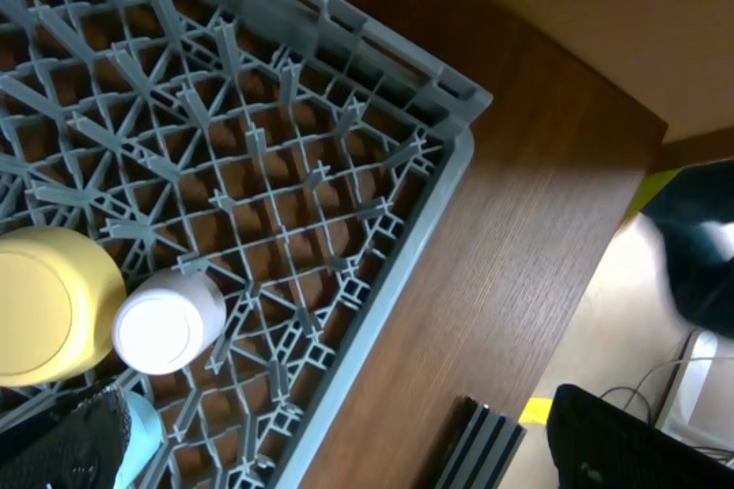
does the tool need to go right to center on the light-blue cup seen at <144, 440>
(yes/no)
No

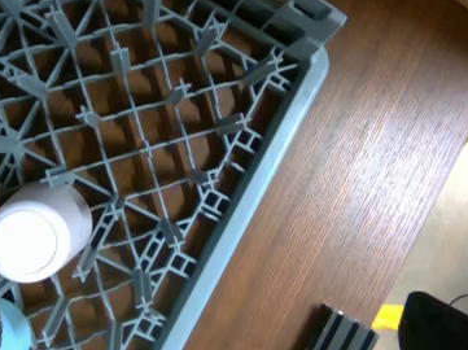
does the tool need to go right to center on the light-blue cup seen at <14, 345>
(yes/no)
No

